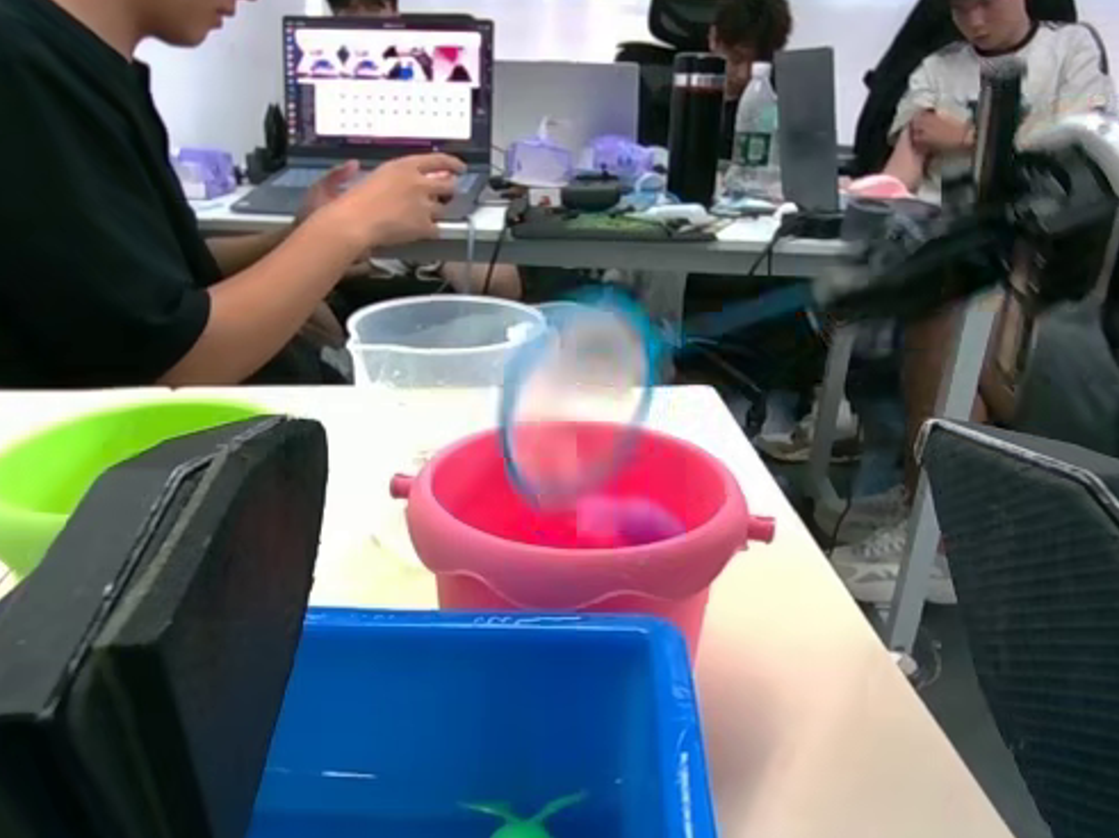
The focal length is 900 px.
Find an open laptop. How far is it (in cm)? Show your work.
Location: (390, 89)
Endpoints: (286, 113), (491, 119)
Size in the image = sqrt((491 - 286)^2 + (119 - 113)^2) = 205 px
Real size ≈ 33.8 cm
Depth = focal length * real size / size in the image = 900 * 33.8 / 205 = 148.4 cm
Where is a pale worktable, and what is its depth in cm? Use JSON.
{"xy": [851, 768], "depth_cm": 32.7}
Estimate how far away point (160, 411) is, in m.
0.383
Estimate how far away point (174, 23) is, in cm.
88.4
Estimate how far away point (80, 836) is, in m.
0.060
